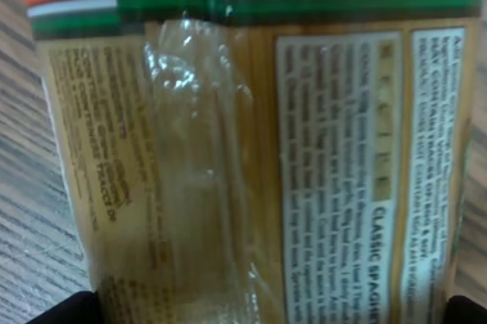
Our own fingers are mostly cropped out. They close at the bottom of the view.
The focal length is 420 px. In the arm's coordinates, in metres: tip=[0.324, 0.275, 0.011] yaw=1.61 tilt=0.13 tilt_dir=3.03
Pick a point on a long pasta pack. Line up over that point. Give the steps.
Long pasta pack: pixel (257, 55)
Going straight down, the gripper lands at: (274, 315)
Error right in the picture: about -0.004 m
Error up in the picture: about 0.057 m
Picture right, in the arm's axes = (cos(yaw), sin(yaw)) = (cos(1.61), sin(1.61)) = (-0.039, 0.999)
Picture up, in the arm's axes = (-sin(yaw), cos(yaw)) = (-0.999, -0.039)
Move = error right * picture right + error up * picture up = -0.004 * (-0.039, 0.999) + 0.057 * (-0.999, -0.039) = (-0.057, -0.006) m
Goal = tip + move = (0.324, 0.275) + (-0.057, -0.006) = (0.267, 0.269) m
Distance to move = sqrt((-0.057)^2 + (-0.006)^2) = 0.057 m
Lined up to begin with (within 0.02 m)? 0.057 >= 0.02, so no
